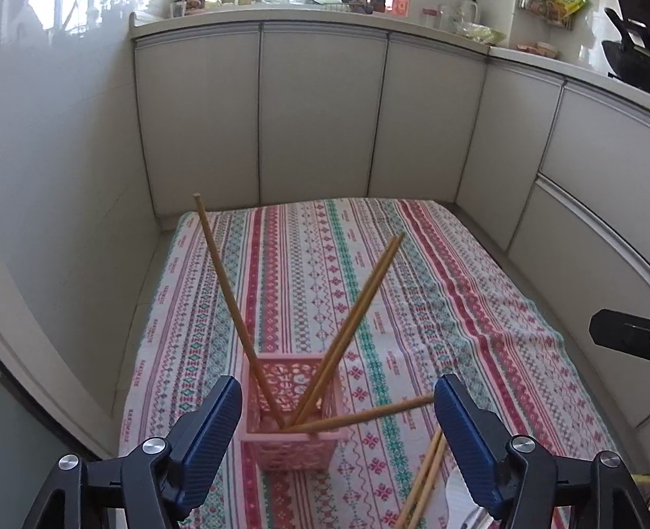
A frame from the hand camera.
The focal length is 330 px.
Report the depth value at the spot at 414,159. (Unit: millimeters) Tell me briefly.
=> About 1171 mm.
The spot at 327,496 or the spot at 430,167: which one is nearer the camera? Answer in a sentence.
=> It looks like the spot at 327,496 is nearer.
Depth estimate for the spot at 551,221, please. (Unit: millimeters) Answer in a sentence.
=> The depth is 805 mm.
Measure the straight-line distance from the spot at 335,427 to the spot at 327,496. (Unit: millimeters) Tell me briefly.
=> Best guess: 106 mm.
Let me know the depth of the spot at 429,107. (Unit: millimeters) Answer in a sentence.
=> I'd say 1047 mm.
Which has the lower depth value, the spot at 335,427 or the spot at 449,308? Answer in a sentence.
=> The spot at 335,427 is closer to the camera.
